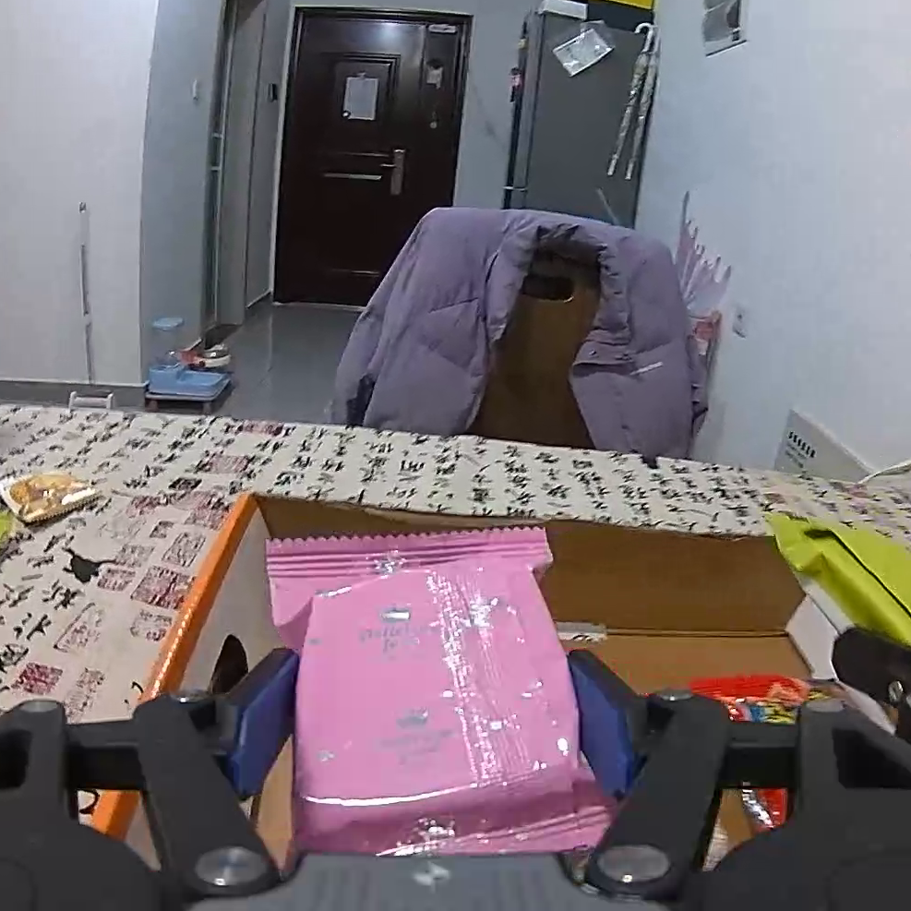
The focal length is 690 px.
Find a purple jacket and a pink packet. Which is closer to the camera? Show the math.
Purple jacket: pixel (412, 370), depth ≈ 111.2 cm
Pink packet: pixel (437, 716), depth ≈ 12.7 cm
Compare the depths: 12.7 < 111.2
Closer: pink packet
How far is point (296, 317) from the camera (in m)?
4.238
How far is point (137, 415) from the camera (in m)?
0.598
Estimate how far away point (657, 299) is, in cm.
109.6
